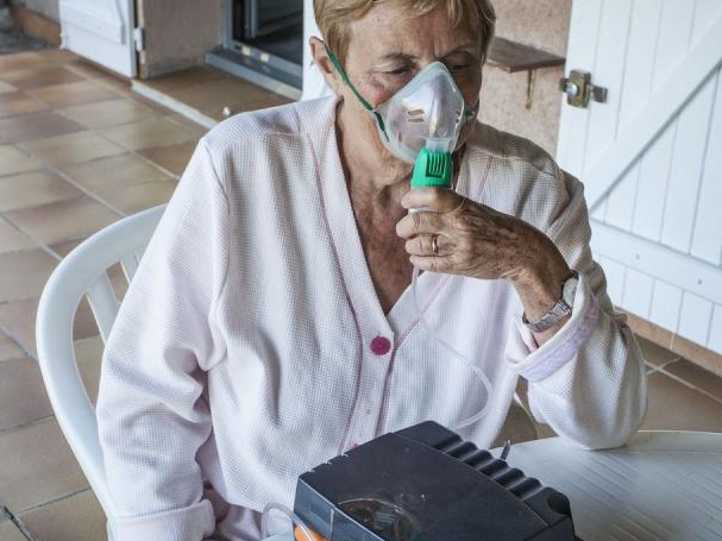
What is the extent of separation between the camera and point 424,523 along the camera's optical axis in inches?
38.3

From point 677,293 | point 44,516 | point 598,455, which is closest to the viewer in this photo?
point 598,455

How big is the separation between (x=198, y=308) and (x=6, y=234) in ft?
8.70

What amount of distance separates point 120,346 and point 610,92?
2040mm

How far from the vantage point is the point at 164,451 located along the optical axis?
4.44 ft

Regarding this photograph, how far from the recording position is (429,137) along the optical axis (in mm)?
1305

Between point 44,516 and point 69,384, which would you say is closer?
point 69,384

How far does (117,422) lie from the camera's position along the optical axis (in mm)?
1347

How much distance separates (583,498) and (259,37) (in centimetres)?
471

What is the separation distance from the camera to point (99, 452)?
139cm

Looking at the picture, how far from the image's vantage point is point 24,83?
5.36 metres

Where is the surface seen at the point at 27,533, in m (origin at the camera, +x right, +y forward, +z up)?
(-0.72, 2.37, -0.57)

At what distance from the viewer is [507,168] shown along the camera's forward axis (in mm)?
1429

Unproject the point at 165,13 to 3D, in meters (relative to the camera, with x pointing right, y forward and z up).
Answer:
(-0.93, 5.34, 1.23)

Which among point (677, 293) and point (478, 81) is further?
point (677, 293)

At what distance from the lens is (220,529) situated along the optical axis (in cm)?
141

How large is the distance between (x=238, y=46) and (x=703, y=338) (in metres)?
3.33

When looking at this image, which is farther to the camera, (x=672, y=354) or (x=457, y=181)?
(x=672, y=354)

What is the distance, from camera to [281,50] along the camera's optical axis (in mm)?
5468

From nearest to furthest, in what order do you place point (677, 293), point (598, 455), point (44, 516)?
point (598, 455)
point (44, 516)
point (677, 293)

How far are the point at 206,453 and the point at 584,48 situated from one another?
203 centimetres

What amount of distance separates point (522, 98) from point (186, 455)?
2366 mm

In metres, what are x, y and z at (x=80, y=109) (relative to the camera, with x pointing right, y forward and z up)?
(-1.27, 5.07, 0.73)
